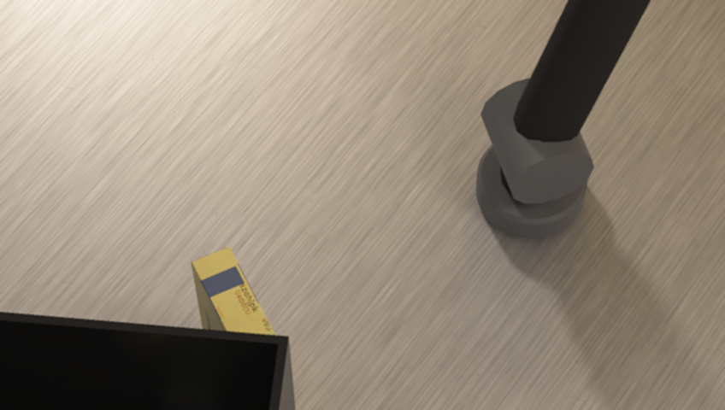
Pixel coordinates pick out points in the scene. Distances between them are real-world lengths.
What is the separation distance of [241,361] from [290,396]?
0.193ft

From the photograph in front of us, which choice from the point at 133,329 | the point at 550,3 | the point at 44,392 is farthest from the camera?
the point at 550,3

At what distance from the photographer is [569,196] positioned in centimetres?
190.7

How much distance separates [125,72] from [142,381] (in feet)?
1.455

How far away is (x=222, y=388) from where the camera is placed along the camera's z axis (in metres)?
1.704

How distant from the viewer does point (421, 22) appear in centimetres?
206.3

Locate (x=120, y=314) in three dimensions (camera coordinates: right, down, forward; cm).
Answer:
(-23.7, 10.7, 188.3)

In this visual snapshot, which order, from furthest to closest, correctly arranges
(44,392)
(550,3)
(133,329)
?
(550,3), (44,392), (133,329)

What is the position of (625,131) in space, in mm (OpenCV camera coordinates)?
(271, -75, 1988)

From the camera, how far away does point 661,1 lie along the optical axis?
2075 mm

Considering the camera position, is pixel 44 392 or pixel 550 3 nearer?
pixel 44 392

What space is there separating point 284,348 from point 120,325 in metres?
0.140

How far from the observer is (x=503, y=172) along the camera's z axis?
1898 mm

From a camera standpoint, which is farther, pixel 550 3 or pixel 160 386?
pixel 550 3

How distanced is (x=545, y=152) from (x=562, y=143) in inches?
0.73

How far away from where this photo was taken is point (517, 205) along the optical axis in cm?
190.3

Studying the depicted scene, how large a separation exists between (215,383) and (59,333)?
0.147 meters

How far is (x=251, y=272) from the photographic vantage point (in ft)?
6.253

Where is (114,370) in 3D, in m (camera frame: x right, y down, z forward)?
(-0.218, 0.145, 1.694)

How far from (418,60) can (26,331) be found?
584 millimetres

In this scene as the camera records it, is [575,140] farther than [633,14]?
Yes

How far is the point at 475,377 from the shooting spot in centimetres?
184.4

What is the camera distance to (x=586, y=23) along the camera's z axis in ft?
5.540
